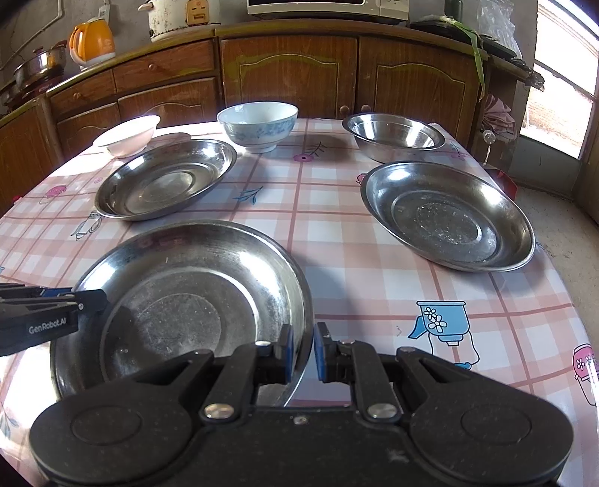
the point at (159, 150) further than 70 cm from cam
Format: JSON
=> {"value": false}
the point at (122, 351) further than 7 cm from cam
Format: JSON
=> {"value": true}
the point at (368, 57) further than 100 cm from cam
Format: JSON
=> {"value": false}
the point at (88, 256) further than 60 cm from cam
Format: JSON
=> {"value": false}
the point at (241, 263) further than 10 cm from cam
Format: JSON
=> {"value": true}
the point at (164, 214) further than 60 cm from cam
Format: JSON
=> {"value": false}
